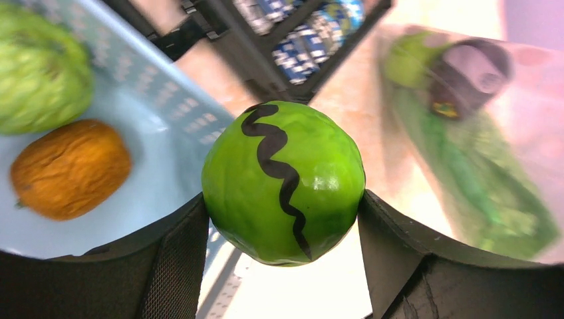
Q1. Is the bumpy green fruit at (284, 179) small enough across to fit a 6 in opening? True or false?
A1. true

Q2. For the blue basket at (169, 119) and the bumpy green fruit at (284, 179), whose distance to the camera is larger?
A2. The blue basket is more distant.

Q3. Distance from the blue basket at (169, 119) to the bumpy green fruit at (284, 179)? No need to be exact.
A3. Around 0.16 m.

